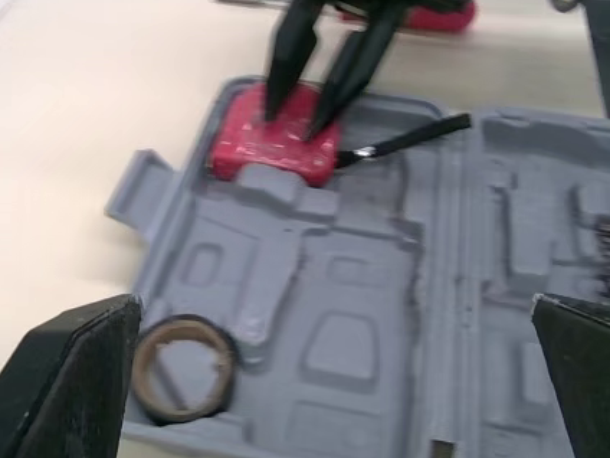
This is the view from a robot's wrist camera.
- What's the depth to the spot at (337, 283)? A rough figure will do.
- That's 24 cm.
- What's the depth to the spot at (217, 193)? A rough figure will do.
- That's 27 cm.
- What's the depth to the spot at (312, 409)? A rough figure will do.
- That's 20 cm.
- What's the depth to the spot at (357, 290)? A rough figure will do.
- That's 24 cm.
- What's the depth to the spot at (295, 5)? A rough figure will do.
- That's 27 cm.
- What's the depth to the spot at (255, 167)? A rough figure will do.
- That's 26 cm.
